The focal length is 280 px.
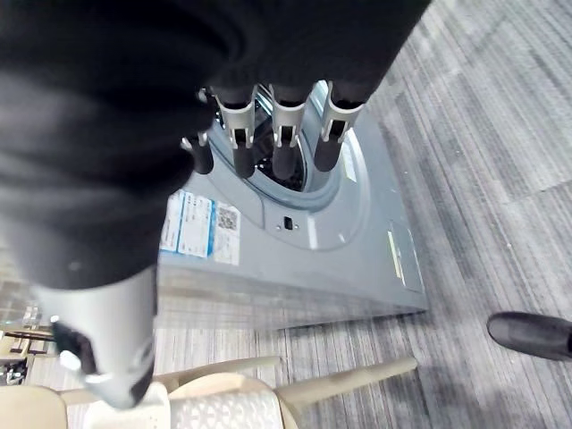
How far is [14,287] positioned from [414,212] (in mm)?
648

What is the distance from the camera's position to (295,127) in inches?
6.08

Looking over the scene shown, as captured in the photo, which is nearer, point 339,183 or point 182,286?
point 182,286

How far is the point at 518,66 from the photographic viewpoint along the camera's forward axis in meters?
0.558

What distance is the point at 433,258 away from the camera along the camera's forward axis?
564mm

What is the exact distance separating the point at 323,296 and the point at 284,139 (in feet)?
0.831

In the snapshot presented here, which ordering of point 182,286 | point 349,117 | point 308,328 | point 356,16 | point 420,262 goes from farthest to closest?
point 308,328 → point 420,262 → point 182,286 → point 349,117 → point 356,16

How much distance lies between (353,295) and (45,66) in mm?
391

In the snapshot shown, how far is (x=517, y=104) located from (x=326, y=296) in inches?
21.54

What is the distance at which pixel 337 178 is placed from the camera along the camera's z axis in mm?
479

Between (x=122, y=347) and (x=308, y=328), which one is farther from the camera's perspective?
(x=308, y=328)

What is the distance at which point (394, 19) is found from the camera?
0.213 ft

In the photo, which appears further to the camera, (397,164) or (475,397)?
(397,164)

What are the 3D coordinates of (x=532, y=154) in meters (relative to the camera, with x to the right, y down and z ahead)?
(0.454, -0.138, 0.502)

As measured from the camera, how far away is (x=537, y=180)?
0.487m

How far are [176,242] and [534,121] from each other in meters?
0.657

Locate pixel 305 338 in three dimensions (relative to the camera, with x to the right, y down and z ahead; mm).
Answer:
(67, 284, 738)

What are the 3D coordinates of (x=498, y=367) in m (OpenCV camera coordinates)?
(0.373, 0.234, 0.477)

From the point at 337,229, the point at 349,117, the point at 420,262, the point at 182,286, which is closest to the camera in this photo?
the point at 349,117

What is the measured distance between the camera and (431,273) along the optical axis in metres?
0.562

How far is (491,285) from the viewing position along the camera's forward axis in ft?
1.642

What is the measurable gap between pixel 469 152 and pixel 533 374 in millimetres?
410

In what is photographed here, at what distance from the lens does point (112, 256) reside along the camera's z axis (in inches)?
2.43
